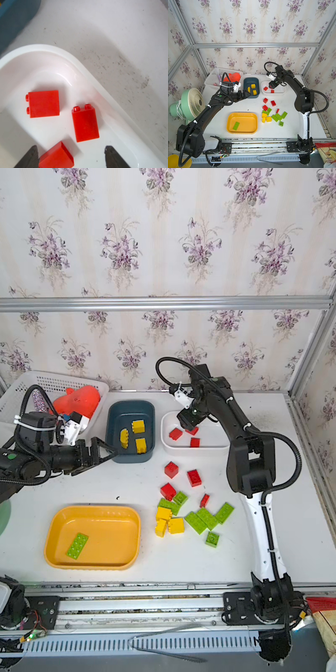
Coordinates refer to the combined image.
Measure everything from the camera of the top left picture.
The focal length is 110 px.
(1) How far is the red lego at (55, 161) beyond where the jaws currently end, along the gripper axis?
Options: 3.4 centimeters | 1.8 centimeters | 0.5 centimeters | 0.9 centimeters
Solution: 3.4 centimeters
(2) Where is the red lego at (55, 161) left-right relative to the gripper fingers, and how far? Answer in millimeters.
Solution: 19 millimeters to the left
